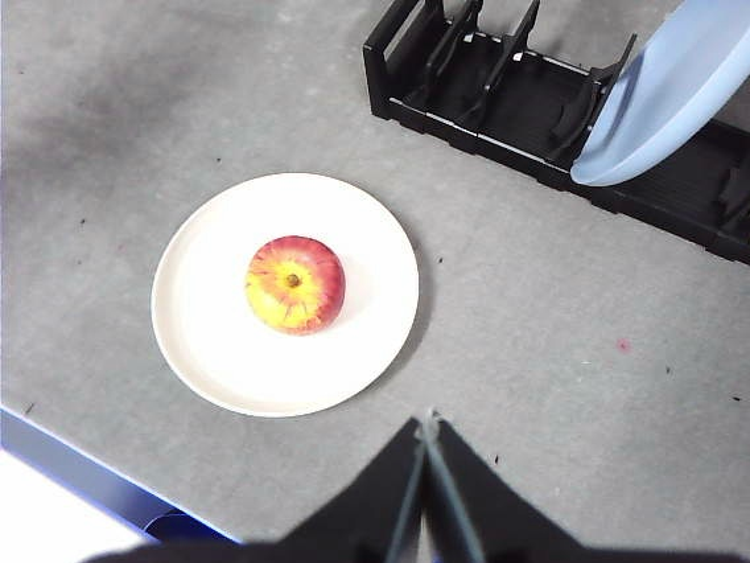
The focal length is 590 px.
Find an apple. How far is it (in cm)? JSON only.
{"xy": [295, 274], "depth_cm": 41.4}
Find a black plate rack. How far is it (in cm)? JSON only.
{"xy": [506, 102], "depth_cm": 53.7}
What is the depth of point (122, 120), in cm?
53.4
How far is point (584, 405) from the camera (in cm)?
44.6
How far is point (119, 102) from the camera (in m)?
0.541
